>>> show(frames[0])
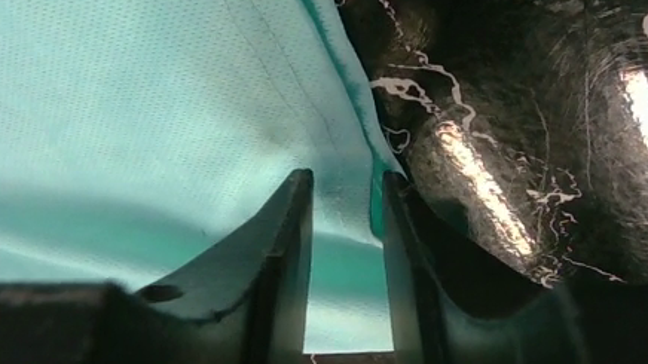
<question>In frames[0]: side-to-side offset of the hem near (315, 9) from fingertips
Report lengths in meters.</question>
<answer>0.006 m to the left</answer>
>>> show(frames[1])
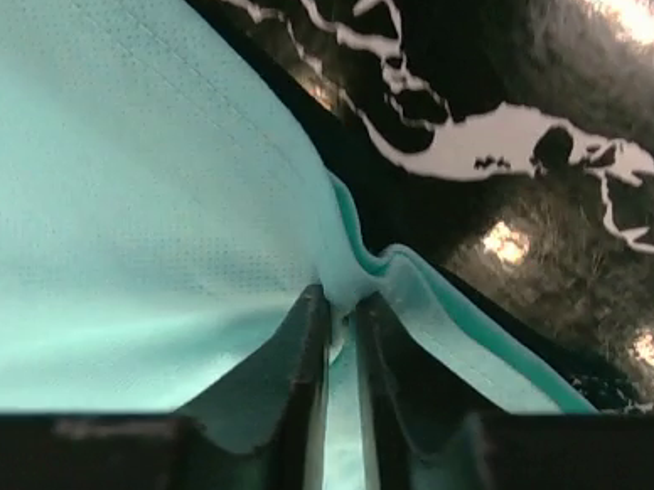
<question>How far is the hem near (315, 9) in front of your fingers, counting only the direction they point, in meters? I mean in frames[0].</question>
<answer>0.014 m</answer>
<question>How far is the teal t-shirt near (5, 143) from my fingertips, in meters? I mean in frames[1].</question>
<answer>0.079 m</answer>
